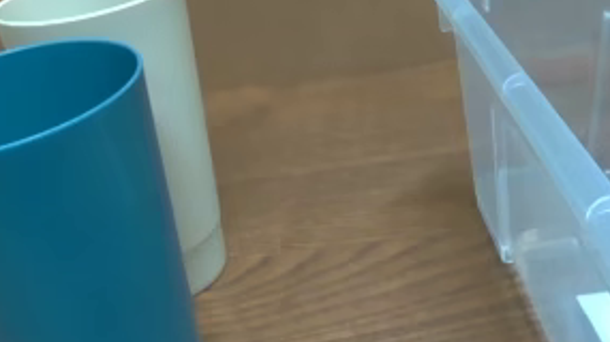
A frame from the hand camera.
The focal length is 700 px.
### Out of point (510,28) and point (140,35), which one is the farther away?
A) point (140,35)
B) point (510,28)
B)

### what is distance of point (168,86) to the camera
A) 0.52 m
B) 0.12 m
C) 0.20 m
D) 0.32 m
D)

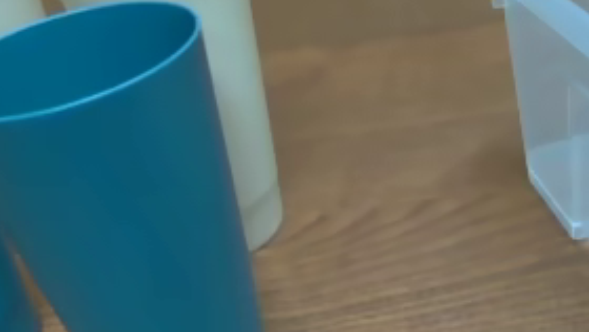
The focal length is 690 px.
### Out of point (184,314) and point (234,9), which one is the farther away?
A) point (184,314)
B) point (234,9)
B)

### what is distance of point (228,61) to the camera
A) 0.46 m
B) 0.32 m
B)

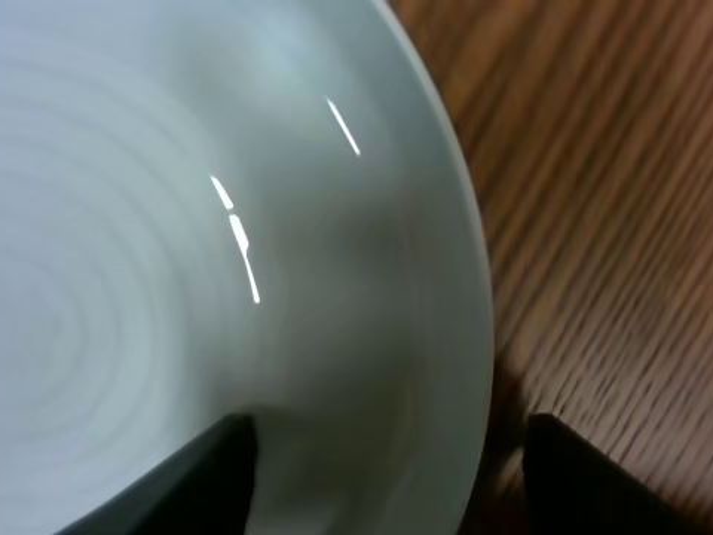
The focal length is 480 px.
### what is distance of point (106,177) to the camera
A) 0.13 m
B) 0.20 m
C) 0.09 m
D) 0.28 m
C)

